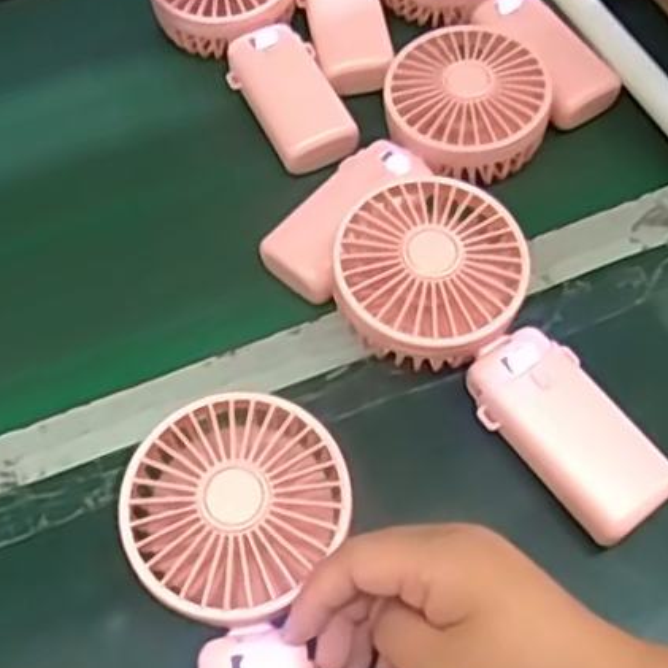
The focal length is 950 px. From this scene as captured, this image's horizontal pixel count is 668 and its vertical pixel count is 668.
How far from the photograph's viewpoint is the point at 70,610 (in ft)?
1.296

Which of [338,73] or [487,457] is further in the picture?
[338,73]

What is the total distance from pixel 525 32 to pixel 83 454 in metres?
0.340

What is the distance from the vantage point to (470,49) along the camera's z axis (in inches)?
19.90

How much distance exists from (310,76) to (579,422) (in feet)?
0.824

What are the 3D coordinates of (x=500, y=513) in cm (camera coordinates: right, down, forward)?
(7.2, 7.7, 41.5)

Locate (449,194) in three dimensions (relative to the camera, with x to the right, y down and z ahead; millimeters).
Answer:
(54, -66, 443)

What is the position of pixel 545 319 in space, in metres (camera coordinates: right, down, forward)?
(0.102, -0.007, 0.458)

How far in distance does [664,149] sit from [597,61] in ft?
0.219

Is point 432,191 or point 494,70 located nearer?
point 432,191

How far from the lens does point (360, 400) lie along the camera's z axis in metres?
0.440

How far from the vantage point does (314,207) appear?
18.92 inches

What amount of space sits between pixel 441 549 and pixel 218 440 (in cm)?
10.2

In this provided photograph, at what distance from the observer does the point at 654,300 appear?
1.493ft

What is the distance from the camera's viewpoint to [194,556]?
0.365m

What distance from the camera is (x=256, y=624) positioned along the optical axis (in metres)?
0.365

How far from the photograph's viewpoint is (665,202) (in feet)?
1.631

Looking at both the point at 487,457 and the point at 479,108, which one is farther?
the point at 479,108

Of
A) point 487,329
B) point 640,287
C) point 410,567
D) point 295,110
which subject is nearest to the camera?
point 410,567

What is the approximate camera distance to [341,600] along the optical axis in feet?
1.135

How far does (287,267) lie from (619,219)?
6.95 inches

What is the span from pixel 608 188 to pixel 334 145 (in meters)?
0.152

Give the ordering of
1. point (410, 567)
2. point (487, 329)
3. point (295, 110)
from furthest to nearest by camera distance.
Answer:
1. point (295, 110)
2. point (487, 329)
3. point (410, 567)
